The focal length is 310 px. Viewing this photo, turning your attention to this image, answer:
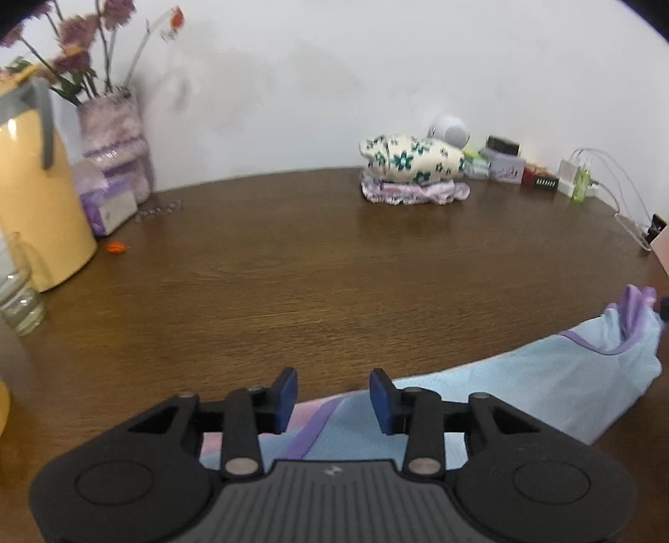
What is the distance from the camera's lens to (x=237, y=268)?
1.049 feet

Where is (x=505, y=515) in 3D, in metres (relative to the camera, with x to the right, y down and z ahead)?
(0.031, 0.038, 0.040)

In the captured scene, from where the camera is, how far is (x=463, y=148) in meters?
0.559

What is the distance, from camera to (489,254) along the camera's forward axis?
0.346m

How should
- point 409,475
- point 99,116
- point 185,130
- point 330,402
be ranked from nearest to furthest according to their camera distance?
point 409,475 < point 330,402 < point 99,116 < point 185,130

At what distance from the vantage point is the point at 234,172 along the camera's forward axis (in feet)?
1.897

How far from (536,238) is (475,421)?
42.6 cm

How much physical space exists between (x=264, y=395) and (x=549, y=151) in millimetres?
921

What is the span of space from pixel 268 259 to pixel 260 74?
1.348 feet

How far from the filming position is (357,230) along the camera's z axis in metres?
0.380

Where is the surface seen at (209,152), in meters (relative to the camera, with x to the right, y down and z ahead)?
(-0.252, -0.303, 0.539)

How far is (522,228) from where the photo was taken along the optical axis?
41.1 centimetres

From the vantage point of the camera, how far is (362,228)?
1.265 feet

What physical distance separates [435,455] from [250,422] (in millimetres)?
50

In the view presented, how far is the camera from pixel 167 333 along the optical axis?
24.5cm

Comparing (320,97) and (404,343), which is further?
(320,97)

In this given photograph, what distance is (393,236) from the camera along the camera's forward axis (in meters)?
0.370

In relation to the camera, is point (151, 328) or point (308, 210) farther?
point (308, 210)

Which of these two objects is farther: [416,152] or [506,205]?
[506,205]

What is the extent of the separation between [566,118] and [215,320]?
0.953 meters

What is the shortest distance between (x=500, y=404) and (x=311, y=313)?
0.196 meters

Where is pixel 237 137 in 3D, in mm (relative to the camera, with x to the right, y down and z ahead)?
(-192, -327, 533)

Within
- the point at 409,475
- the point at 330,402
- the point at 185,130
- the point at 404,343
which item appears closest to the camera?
the point at 409,475
